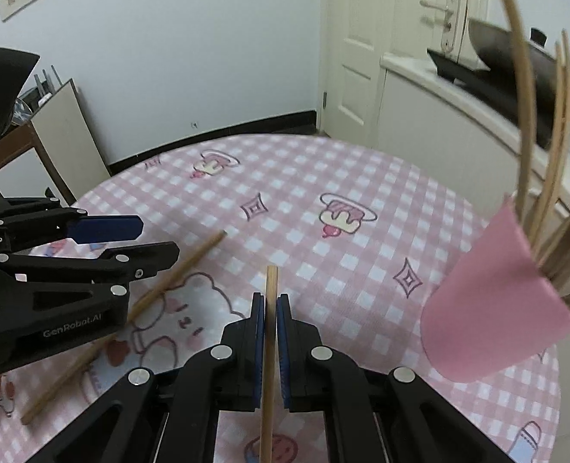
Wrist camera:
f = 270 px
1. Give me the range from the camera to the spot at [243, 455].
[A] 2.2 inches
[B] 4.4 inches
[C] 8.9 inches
B
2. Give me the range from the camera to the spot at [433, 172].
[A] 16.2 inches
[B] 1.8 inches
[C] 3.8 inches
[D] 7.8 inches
A
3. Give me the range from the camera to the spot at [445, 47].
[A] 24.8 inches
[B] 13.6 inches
A
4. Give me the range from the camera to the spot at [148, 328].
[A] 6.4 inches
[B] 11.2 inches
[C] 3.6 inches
A
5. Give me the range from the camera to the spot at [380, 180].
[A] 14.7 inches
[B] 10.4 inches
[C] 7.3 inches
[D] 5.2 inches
B
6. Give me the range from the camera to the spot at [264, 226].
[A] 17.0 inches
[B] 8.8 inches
B
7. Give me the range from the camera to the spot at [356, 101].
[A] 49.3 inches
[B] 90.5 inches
A
